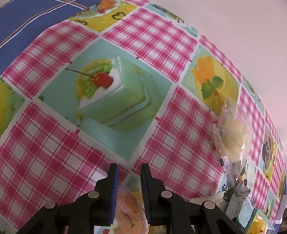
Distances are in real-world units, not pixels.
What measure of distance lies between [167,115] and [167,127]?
0.014 metres

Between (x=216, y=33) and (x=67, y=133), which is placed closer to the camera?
(x=67, y=133)

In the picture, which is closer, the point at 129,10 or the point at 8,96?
the point at 8,96

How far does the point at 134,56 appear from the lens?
0.565 feet

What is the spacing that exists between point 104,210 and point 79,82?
12.4 centimetres

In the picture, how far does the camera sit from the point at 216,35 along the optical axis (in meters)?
0.240

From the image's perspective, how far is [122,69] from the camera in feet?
0.523

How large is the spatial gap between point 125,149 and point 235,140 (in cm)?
13.0

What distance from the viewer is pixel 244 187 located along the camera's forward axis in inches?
6.28

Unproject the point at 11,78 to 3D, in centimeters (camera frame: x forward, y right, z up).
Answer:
(10.6, -14.9, 5.1)

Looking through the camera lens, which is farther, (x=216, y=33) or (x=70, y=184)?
(x=216, y=33)

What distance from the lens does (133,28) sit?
0.193m

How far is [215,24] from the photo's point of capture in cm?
22.2

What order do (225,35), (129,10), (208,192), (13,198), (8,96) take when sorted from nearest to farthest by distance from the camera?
(13,198)
(8,96)
(208,192)
(129,10)
(225,35)

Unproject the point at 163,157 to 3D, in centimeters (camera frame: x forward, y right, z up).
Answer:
(14.4, 2.1, -4.2)

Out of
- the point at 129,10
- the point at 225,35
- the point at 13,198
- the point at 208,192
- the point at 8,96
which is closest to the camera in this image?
the point at 13,198

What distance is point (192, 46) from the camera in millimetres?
220

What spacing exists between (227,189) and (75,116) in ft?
0.736

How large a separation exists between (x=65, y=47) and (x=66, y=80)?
5.2 centimetres

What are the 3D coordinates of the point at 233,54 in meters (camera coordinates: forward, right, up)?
(0.249, 0.204, 0.142)

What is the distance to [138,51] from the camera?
6.99 inches

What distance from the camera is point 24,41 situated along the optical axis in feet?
0.411

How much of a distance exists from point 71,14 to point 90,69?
0.131 metres
